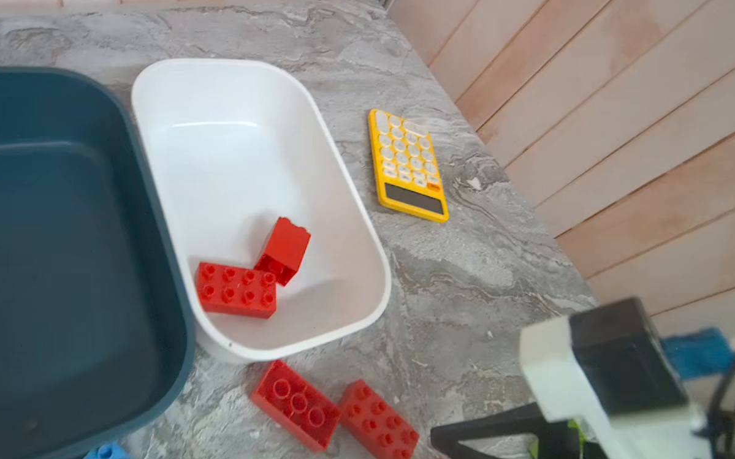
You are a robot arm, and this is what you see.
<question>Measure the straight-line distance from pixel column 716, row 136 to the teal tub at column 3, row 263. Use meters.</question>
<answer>0.692 m.</answer>
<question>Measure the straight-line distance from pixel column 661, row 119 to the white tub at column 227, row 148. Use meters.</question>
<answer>0.494 m.</answer>
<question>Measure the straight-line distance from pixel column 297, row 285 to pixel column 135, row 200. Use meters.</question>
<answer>0.151 m.</answer>
